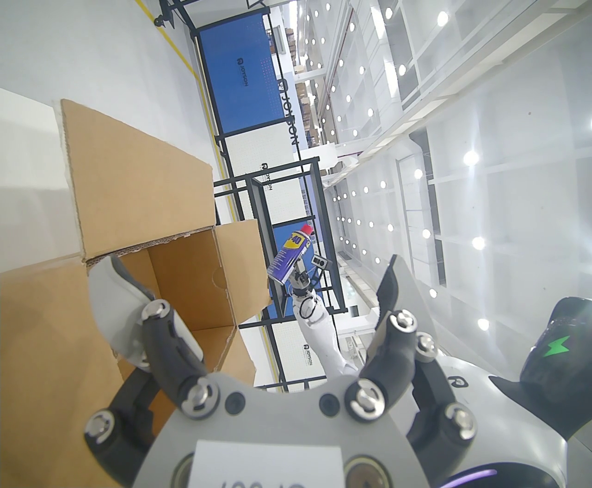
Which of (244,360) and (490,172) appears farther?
(490,172)

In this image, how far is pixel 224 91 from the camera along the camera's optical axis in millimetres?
2881

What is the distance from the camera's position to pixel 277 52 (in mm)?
2731

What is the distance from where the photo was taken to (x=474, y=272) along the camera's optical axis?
3.82 metres

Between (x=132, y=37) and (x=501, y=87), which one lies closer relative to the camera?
(x=132, y=37)

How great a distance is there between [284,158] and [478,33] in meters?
3.07

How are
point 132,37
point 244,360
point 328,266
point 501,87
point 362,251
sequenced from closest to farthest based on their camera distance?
point 244,360 → point 328,266 → point 132,37 → point 501,87 → point 362,251

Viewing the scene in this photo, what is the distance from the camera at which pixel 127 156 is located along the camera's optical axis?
0.656 feet

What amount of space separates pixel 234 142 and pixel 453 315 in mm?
5217

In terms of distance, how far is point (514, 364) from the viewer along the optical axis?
3.33 m

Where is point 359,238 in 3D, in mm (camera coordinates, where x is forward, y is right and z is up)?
(6814, 2361, 285)

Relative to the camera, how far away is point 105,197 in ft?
0.58

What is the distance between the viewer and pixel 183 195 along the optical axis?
308 millimetres

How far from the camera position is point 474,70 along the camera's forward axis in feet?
9.58

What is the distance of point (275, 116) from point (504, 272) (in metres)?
4.21

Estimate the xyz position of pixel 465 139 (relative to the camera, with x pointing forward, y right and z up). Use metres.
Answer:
(3.502, 3.047, 1.802)

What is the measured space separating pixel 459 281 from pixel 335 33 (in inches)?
228.71

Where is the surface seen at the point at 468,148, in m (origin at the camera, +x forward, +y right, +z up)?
(3.487, 3.076, 1.646)

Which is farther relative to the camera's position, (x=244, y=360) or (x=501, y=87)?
(x=501, y=87)

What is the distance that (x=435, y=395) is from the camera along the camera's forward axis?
69 mm

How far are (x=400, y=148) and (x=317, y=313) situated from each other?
17.625 feet

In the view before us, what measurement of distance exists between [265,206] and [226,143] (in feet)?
7.01

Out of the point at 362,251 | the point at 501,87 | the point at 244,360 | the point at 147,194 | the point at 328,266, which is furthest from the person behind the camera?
the point at 362,251
